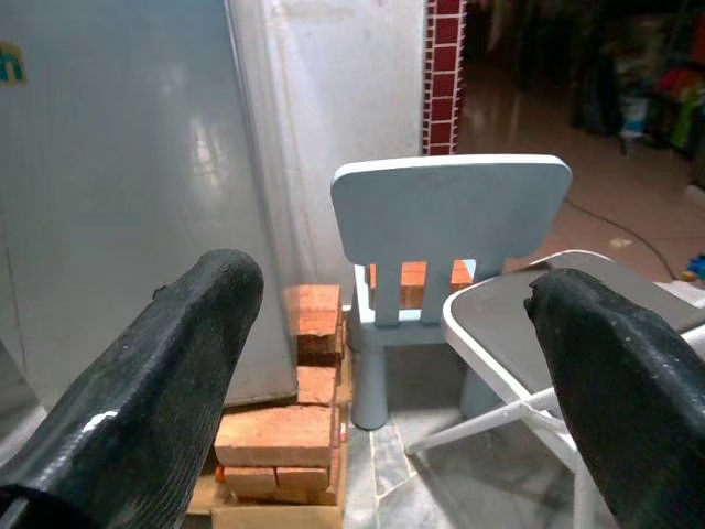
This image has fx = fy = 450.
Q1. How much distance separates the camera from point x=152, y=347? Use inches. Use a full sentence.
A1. The camera sees point x=152, y=347 at a depth of 2.5 inches.

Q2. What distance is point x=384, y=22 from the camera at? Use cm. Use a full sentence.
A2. From where the picture was taken, point x=384, y=22 is about 82.7 centimeters away.

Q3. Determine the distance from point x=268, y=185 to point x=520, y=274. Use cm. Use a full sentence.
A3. Taking depth into account, point x=268, y=185 and point x=520, y=274 are 42.9 centimeters apart.

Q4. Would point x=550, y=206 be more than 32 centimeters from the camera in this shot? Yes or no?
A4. yes

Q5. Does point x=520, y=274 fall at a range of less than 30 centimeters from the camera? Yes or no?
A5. no

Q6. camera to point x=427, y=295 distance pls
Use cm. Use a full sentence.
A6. Seen from the camera, point x=427, y=295 lies at a depth of 78.5 centimeters.

